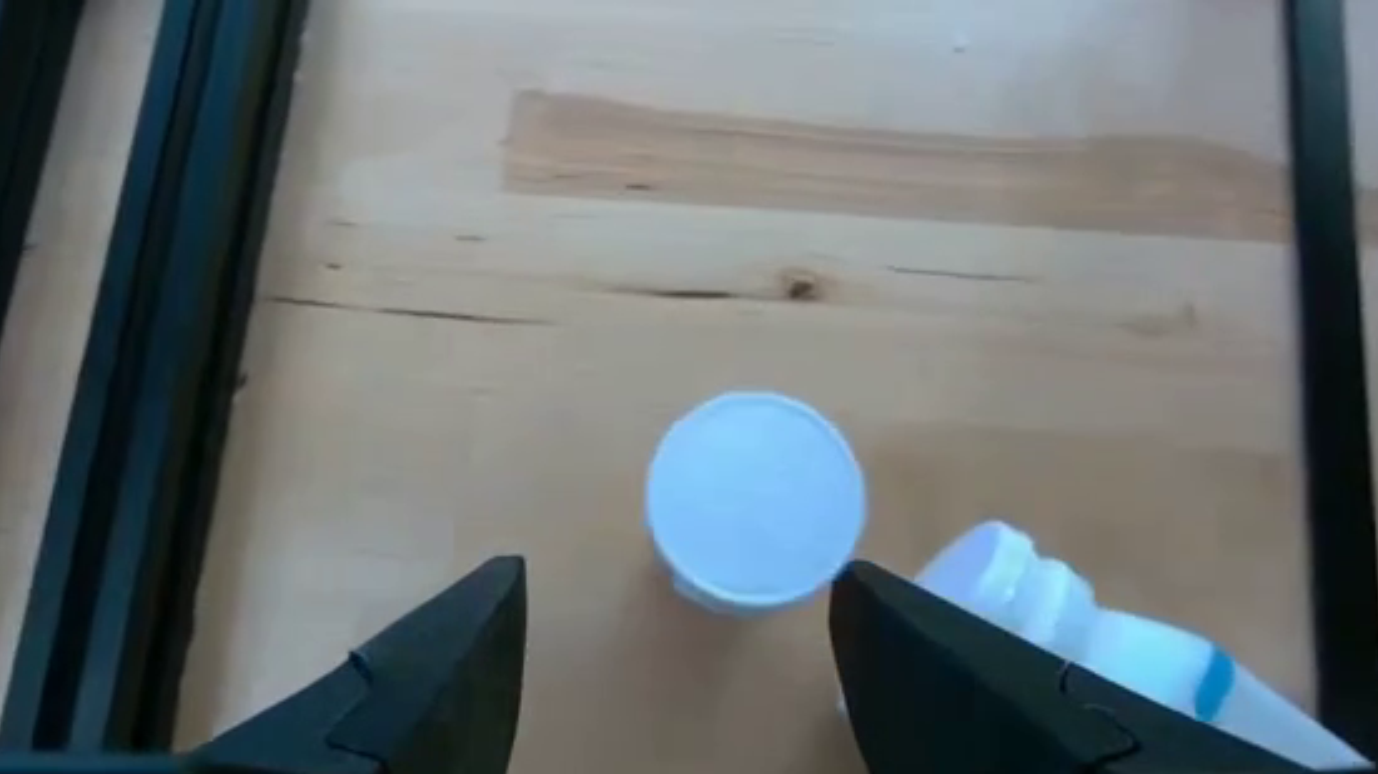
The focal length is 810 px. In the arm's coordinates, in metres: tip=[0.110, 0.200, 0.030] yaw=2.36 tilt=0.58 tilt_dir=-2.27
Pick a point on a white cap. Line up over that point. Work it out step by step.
White cap: pixel (757, 497)
Where the gripper would land: (694, 599)
Offset right in the image ≈ 0.007 m
Offset up in the image ≈ 0.011 m
Image right, in the arm's axes = (cos(yaw), sin(yaw)) = (cos(2.36), sin(2.36)) = (-0.710, 0.704)
Image up, in the arm's axes = (-sin(yaw), cos(yaw)) = (-0.704, -0.710)
Move = offset right · image right + offset up · image up = 0.007 · (-0.710, 0.704) + 0.011 · (-0.704, -0.710) = (-0.013, -0.003) m
Goal = tip + move = (0.110, 0.200) + (-0.013, -0.003) = (0.097, 0.197) m
Distance to move = √((-0.013)² + (-0.003)²) = 0.013 m
Lined up to begin with (within 0.02 m)? 0.013 < 0.02, so yes
